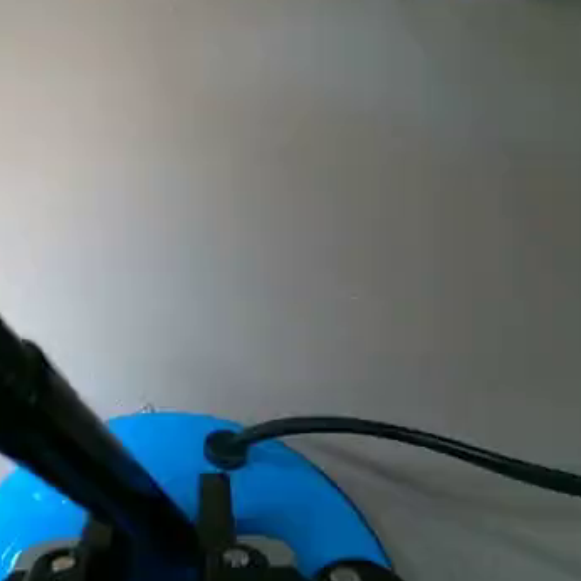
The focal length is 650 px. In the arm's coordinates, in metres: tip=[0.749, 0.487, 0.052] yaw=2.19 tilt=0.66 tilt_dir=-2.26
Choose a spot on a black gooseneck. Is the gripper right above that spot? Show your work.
Black gooseneck: pixel (44, 417)
Going straight down, the gripper lands at: (169, 502)
Offset right in the image ≈ 0.011 m (measured in the arm's xy plane; from this camera angle, the point appears left of the landing spot)
Offset up in the image ≈ -0.008 m (measured in the arm's xy plane; from this camera angle, the point appears above the landing spot)
Image right, in the arm's axes = (cos(yaw), sin(yaw)) = (cos(2.19), sin(2.19)) = (-0.580, 0.814)
Image up, in the arm's axes = (-sin(yaw), cos(yaw)) = (-0.814, -0.580)
Move = offset right × image right + offset up × image up = 0.011 × (-0.580, 0.814) + (-0.008) × (-0.814, -0.580) = (0.000, 0.014) m
New position = tip + move = (0.749, 0.487) + (0.000, 0.014) = (0.749, 0.501) m
Length of the move = √(0.000² + 0.014²) = 0.014 m
Lined up (within 0.02 m)? 0.014 < 0.02, so yes
